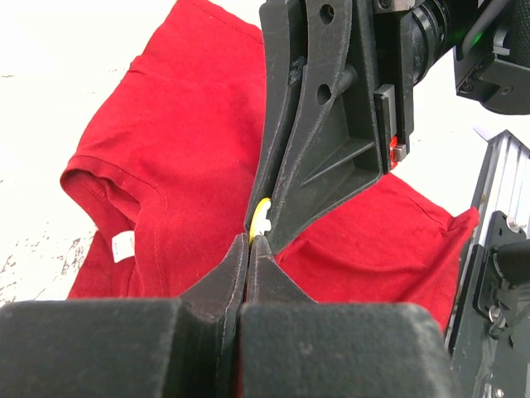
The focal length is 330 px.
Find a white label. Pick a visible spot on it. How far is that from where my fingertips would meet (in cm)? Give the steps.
Where the fingertips would meet: at (253, 244), depth ~ 14.9 cm
White label: at (124, 240), depth ~ 30.3 cm
Ahead = object depth - fingertip depth = 30.3 - 14.9 = 15.4 cm
Right of the fingertips ~ -12.7 cm
Down from the fingertips ~ 1.7 cm
Straight-line distance = sqrt(ahead**2 + right**2 + down**2) = sqrt(15.4**2 + (-12.7)**2 + 1.7**2) = 20.0 cm
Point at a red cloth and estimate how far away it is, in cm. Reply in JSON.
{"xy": [162, 167], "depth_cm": 33.4}
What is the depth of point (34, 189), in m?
0.289
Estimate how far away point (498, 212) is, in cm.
54.6
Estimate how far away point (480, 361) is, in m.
0.424
